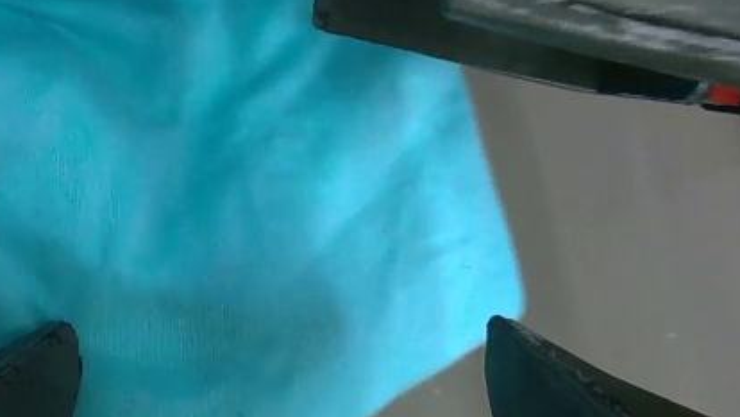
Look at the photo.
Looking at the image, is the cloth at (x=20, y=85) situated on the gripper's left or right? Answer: Left.
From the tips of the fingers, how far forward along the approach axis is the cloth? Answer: Something like 1.9 in.
